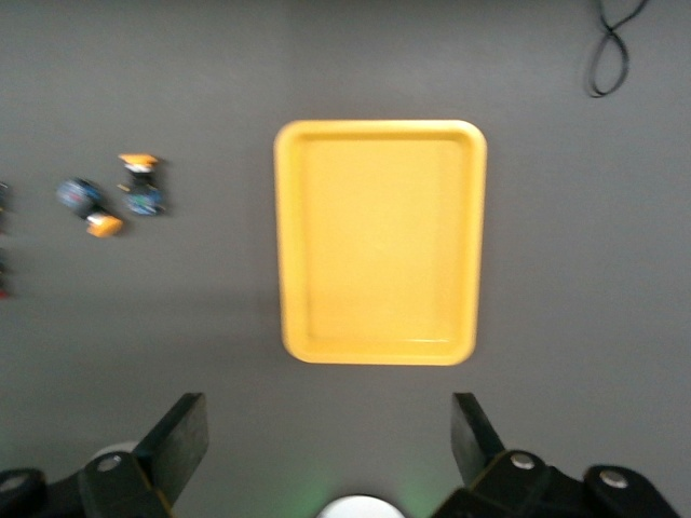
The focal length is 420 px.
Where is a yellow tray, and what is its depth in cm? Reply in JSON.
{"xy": [378, 239], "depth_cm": 58.2}
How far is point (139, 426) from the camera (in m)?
0.681
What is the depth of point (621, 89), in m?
0.519
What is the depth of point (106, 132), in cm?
57.5
